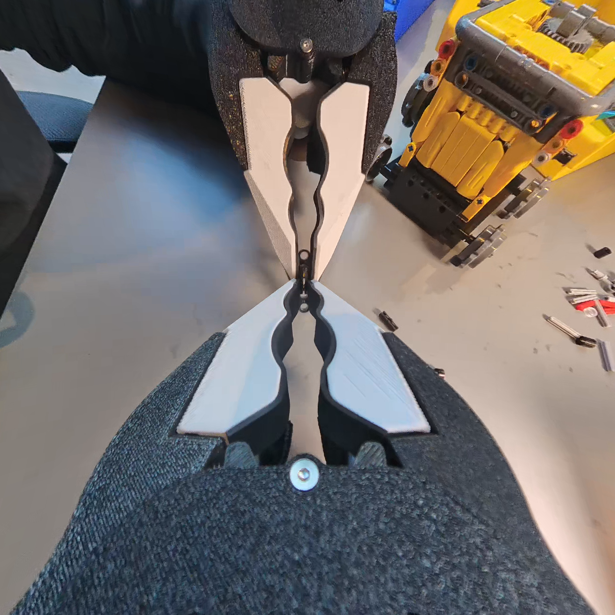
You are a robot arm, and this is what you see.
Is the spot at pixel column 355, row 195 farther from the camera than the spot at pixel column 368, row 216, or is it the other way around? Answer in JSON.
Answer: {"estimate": "spot at pixel column 368, row 216"}
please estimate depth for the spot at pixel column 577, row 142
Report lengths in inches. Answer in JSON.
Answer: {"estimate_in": 8.9}
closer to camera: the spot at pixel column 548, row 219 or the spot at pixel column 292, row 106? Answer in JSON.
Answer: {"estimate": "spot at pixel column 292, row 106"}
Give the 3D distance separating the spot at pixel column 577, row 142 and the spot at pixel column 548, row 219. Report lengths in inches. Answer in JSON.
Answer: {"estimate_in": 2.5}
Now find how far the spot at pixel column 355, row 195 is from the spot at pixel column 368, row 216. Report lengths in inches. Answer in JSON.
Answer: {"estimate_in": 3.4}
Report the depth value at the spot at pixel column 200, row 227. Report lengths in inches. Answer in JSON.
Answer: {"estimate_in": 7.9}
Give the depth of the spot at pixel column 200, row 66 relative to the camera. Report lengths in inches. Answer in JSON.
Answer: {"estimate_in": 8.0}
